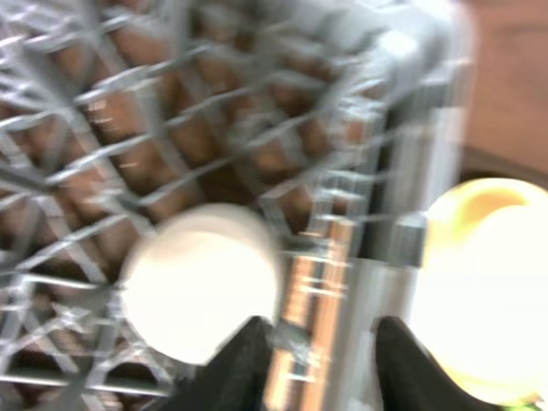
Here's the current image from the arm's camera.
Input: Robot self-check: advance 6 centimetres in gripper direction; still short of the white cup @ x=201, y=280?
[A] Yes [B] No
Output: [B] No
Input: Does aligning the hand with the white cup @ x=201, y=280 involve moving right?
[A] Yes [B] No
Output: [B] No
